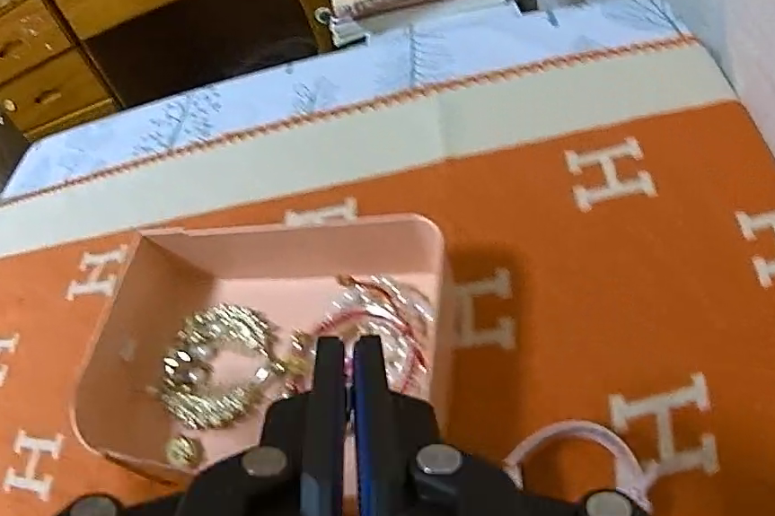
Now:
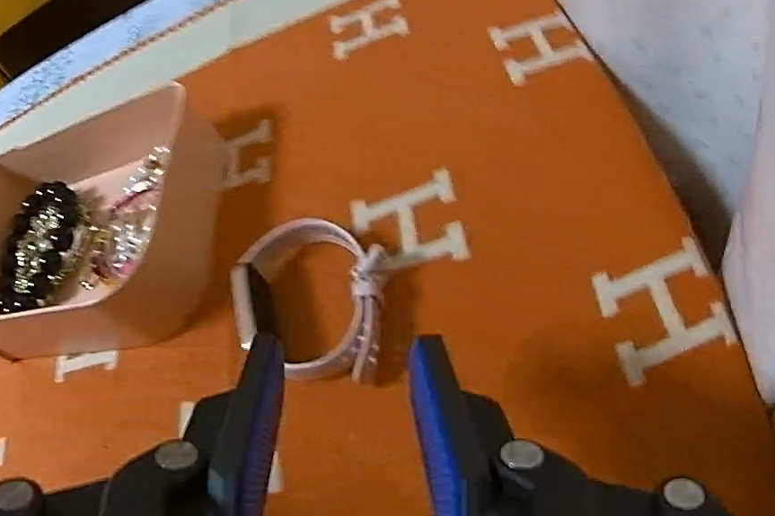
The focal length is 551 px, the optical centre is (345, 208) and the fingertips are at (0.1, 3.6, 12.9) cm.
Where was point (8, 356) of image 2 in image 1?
[157, 479]
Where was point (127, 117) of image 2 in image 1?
[353, 240]
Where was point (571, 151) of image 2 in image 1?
out of view
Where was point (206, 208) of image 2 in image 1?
[441, 370]
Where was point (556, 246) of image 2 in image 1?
out of view
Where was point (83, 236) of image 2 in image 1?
[269, 360]
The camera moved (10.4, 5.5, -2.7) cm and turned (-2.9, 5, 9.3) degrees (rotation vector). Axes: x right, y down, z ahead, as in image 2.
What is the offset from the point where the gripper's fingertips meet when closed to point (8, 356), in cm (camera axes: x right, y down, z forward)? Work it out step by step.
Same point in image 1: (157, 479)
Lens distortion: too large to triangulate
Estimated depth ≈ 27.1 cm
Right of the camera ≈ -19.8 cm
Down from the camera ≈ 8.7 cm
From the fingertips = (right, down, depth) - fingertips = (-19.8, 8.7, 27.1) - (0.1, 3.6, 12.9) = (-19.9, 5.1, 14.2) cm
Between the fingers? no
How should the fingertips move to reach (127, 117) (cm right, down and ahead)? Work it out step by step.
Same point in image 1: (353, 240)
Lens distortion: too large to triangulate
Estimated depth ≈ 29.8 cm
Right of the camera ≈ -12.6 cm
Down from the camera ≈ -5.3 cm
From the fingertips = (right, down, depth) - fingertips = (-12.6, -5.3, 29.8) - (0.1, 3.6, 12.9) = (-12.7, -8.9, 16.9) cm
Between the fingers? no
